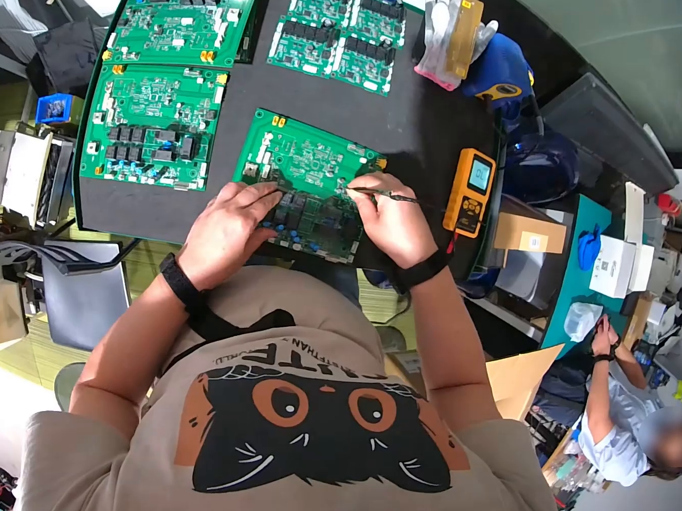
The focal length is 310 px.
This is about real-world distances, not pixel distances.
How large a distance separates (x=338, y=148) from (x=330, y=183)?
53 millimetres

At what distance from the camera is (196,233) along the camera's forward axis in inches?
12.54

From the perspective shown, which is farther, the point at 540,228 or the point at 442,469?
the point at 540,228

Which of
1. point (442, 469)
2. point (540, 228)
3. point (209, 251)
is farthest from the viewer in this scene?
point (540, 228)

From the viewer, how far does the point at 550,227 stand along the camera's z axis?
71.7 cm

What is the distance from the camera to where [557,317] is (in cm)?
84.9

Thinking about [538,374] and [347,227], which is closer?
[347,227]

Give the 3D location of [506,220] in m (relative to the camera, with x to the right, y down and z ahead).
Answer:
(0.384, -0.076, 0.642)

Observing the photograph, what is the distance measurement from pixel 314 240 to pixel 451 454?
0.335 m

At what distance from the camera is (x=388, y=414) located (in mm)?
210

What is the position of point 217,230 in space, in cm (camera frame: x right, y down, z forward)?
(-13.1, -2.7, 31.0)

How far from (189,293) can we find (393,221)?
237mm

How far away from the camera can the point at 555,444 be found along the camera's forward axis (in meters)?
1.553

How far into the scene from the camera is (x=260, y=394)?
0.639 feet

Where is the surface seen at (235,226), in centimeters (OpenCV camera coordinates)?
(-11.2, -3.1, 31.5)

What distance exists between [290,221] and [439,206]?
0.827 feet

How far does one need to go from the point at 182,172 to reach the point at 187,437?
0.337 meters

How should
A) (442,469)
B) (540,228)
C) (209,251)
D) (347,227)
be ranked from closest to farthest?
(442,469)
(209,251)
(347,227)
(540,228)

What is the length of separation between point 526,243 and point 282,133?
0.640 metres

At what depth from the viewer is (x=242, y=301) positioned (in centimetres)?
34.1

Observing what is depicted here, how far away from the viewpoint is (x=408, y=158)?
1.551ft

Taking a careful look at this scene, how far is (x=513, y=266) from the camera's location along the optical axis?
1.203m
